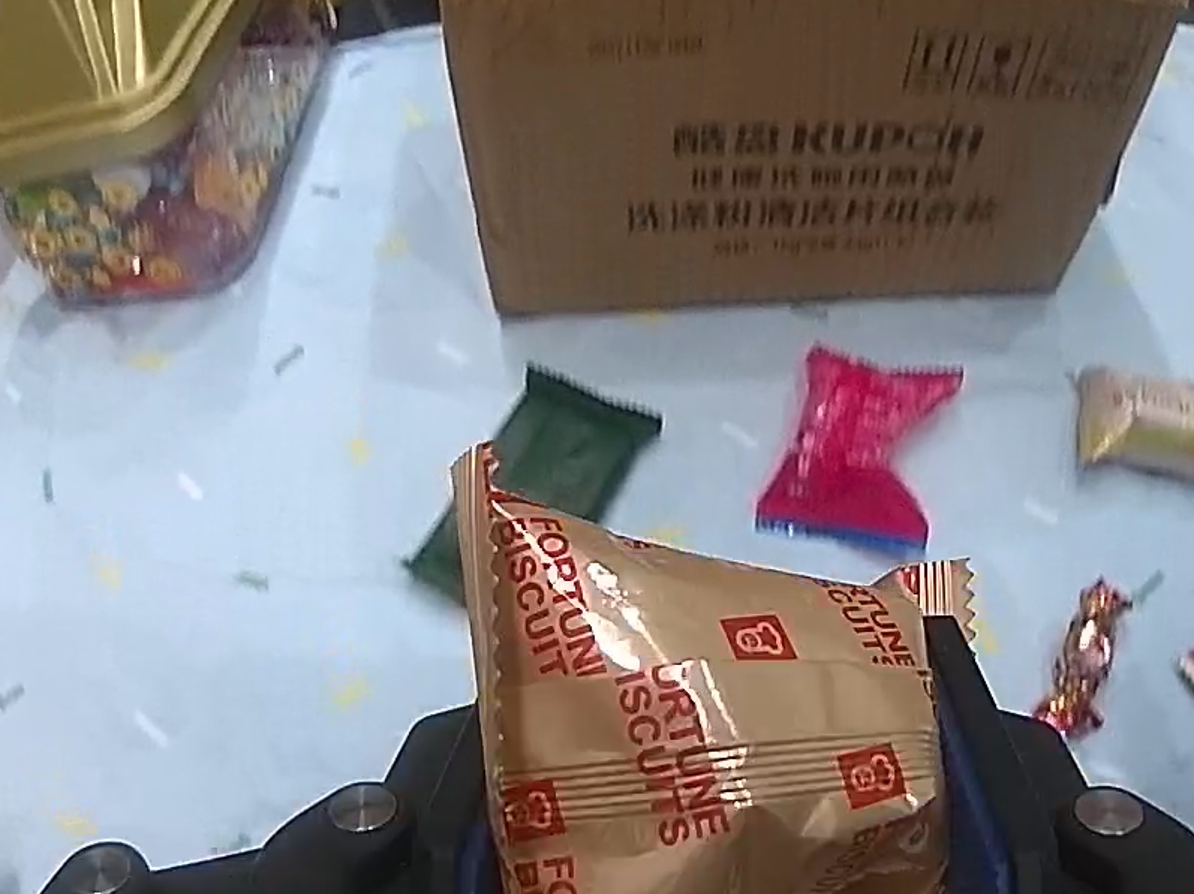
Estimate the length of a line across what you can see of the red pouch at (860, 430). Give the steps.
True size ≈ 5.9 cm
Opposite edges: (837, 538), (875, 367)
Size in pixels = √((875 - 837)² + (538 - 367)²) = 175 px
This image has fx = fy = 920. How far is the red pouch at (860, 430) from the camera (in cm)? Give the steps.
Depth = focal length × true size / size in pixels = 920 × 5.9 / 175 = 31.0 cm
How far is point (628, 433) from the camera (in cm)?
31.3
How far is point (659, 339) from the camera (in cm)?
34.7
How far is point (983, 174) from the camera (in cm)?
30.6
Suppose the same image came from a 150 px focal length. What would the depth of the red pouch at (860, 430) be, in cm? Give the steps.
Depth = focal length × true size / size in pixels = 150 × 5.9 / 175 = 5.1 cm
